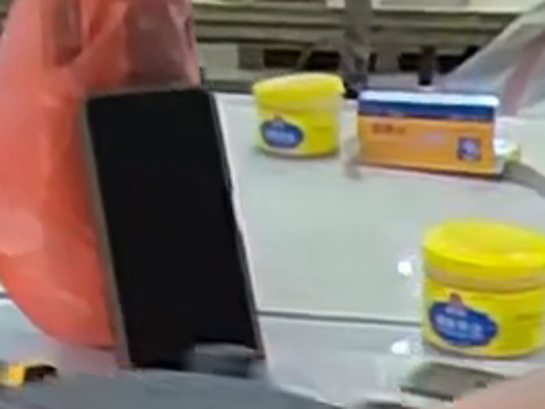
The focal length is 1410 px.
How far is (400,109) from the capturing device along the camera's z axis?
122.8 cm

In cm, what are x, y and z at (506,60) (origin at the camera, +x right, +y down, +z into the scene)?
(34.7, -21.4, 213.4)

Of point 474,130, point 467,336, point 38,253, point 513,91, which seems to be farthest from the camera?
point 513,91

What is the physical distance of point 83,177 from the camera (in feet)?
2.58

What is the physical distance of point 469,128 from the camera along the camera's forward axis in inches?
47.29

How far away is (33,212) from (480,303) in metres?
0.26

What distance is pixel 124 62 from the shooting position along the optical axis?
78.0 centimetres

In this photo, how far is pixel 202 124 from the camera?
2.650 ft

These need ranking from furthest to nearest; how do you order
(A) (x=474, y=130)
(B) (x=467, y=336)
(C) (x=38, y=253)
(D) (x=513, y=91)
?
(D) (x=513, y=91)
(A) (x=474, y=130)
(B) (x=467, y=336)
(C) (x=38, y=253)

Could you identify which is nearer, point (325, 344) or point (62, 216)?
point (62, 216)

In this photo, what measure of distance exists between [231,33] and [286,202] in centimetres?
112.7

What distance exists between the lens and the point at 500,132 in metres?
1.24

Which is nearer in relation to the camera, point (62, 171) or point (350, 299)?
point (62, 171)

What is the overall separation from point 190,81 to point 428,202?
1.470 ft

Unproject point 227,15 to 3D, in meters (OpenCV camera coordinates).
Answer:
(-0.073, -0.303, 2.273)

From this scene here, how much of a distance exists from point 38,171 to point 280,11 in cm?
144.6

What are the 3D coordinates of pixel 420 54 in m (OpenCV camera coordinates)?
(0.221, -0.225, 2.142)

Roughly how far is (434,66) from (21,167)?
144.9 centimetres

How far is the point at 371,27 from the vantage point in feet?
6.86

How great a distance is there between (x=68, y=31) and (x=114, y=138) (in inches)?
2.61

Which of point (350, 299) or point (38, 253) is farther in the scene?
point (350, 299)

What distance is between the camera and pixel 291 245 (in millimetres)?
1217

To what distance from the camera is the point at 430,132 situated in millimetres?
1211
